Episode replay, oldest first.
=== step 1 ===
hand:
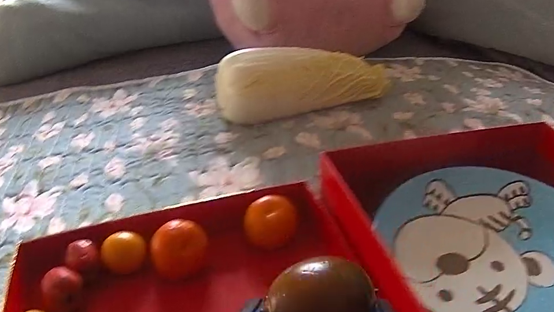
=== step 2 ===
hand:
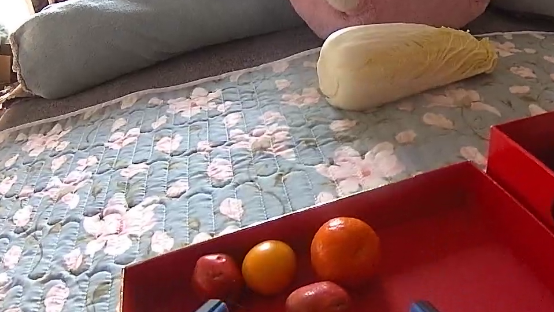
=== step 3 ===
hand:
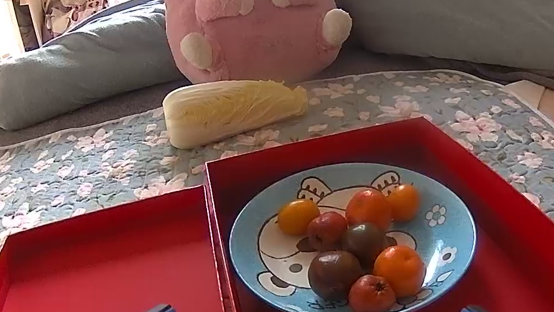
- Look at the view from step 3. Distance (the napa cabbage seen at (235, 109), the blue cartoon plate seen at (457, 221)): 33 centimeters
